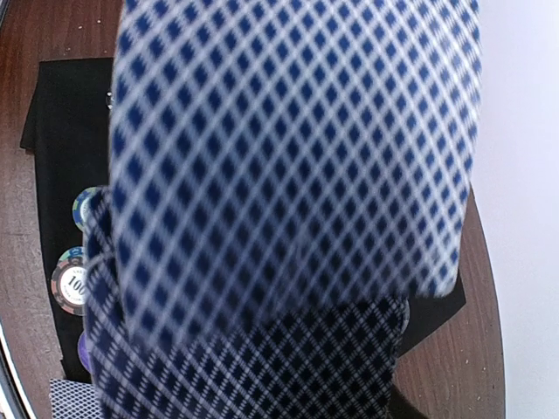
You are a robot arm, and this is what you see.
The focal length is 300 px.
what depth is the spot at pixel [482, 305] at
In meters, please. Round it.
0.44 m

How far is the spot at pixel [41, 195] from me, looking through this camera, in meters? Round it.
0.18 m

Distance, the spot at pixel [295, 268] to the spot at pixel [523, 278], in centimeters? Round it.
61 cm

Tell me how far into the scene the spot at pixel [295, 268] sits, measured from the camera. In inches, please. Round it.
2 in

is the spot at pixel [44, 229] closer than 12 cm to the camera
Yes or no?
no

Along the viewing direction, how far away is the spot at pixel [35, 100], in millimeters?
187 mm

